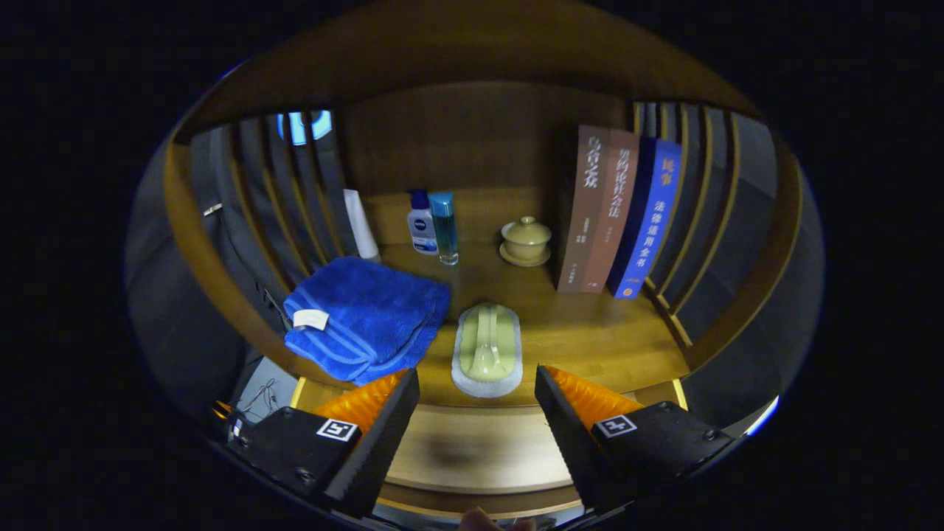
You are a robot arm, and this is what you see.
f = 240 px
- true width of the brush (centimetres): 7.0
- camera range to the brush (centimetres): 21.2
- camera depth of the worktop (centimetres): 27.8
